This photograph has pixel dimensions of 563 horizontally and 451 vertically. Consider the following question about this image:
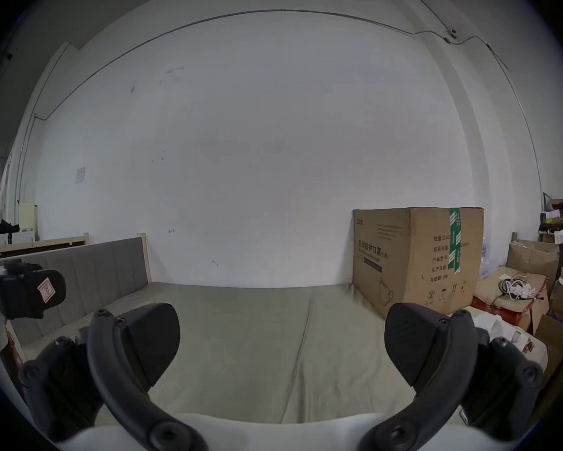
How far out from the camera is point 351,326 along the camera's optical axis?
664 millimetres

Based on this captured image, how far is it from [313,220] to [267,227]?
299 mm

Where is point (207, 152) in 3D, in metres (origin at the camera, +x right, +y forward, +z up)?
(-0.502, 1.125, 0.493)

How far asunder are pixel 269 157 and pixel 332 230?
0.62 m

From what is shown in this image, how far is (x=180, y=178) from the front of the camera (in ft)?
3.72

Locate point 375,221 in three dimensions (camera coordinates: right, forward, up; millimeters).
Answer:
(465, 842, 19)

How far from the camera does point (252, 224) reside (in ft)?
3.79

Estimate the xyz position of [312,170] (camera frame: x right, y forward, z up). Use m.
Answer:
(0.196, 1.135, 0.347)

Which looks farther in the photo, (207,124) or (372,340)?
(207,124)

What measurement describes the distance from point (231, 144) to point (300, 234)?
2.450 feet

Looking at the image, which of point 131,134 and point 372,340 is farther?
point 131,134

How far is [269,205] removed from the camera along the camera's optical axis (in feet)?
3.77

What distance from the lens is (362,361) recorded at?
1.480 feet

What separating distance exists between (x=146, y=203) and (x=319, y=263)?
133.1 cm

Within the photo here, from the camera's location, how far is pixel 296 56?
107.3cm

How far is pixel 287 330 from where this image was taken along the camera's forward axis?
2.216 ft

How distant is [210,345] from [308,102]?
1.48 meters

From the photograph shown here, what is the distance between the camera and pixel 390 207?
1.15m

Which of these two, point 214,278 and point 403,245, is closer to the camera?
point 403,245

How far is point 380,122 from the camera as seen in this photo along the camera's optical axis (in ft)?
3.61

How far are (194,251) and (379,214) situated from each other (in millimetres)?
1143
